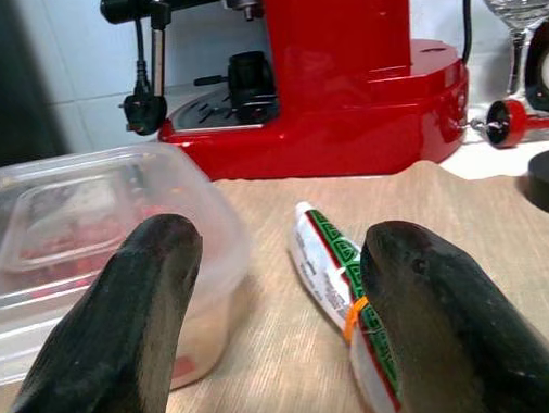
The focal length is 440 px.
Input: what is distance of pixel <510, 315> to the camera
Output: Roughly 6.5 centimetres
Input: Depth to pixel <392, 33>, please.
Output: Roughly 32.7 centimetres
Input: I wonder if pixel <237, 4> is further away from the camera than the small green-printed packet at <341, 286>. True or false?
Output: True
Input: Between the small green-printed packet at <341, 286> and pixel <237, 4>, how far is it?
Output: Roughly 30.6 centimetres
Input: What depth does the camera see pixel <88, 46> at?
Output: Roughly 56.5 centimetres
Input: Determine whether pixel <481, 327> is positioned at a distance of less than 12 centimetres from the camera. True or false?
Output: True
